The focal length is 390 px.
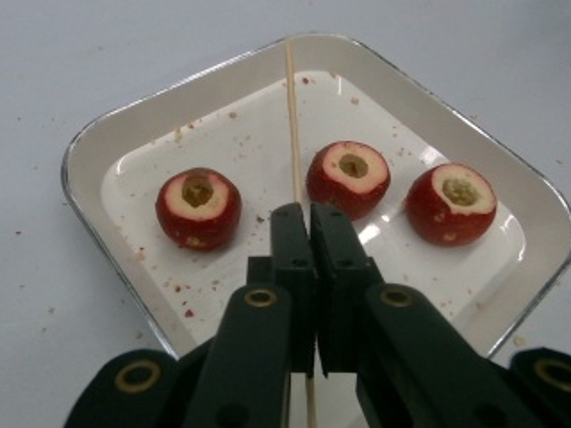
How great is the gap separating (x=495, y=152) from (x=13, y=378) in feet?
0.63

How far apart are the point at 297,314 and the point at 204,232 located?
6.0cm

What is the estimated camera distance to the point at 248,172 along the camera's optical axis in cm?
16.0

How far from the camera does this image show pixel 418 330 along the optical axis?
2.42 inches

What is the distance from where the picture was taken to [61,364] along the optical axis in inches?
4.55

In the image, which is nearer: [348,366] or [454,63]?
[348,366]

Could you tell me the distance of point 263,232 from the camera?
0.15 m

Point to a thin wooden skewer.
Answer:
(293, 115)

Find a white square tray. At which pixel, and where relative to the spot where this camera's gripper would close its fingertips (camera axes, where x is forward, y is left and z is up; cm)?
(156, 115), offset (4.5, 5.8, 4.9)

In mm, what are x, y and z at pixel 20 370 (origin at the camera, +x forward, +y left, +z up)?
(113, 81, -48)

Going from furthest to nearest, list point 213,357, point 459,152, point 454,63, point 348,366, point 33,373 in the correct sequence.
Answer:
1. point 454,63
2. point 459,152
3. point 33,373
4. point 348,366
5. point 213,357

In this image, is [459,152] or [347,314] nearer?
[347,314]

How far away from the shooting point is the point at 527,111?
21.0 cm

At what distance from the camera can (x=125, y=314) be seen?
4.96 inches

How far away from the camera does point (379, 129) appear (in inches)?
7.22

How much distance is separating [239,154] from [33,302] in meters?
0.09

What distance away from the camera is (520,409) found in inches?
1.88

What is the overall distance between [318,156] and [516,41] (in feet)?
0.61

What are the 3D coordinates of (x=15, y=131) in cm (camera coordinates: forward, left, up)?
(16.1, 11.7, 3.6)
